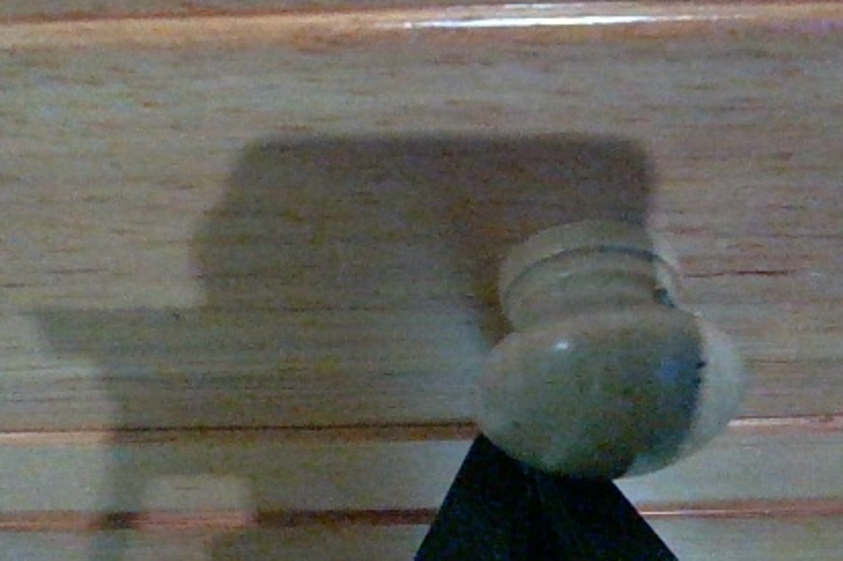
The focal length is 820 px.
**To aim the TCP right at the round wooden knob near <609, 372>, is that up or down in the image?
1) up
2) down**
1

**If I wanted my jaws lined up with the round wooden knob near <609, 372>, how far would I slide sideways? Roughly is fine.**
right 6 mm

